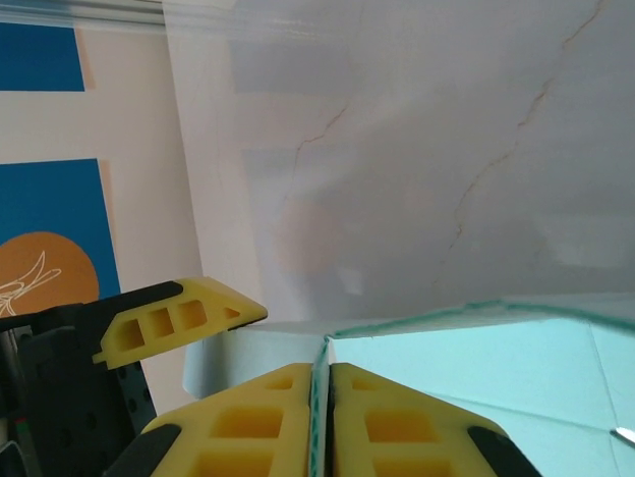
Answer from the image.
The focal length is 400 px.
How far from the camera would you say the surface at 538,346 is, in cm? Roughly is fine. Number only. 14
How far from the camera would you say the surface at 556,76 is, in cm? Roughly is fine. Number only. 13
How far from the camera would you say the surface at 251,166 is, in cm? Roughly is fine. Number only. 39
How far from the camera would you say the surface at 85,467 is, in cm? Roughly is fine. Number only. 15
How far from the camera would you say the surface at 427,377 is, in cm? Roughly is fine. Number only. 18
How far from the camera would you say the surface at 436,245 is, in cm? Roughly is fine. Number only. 19
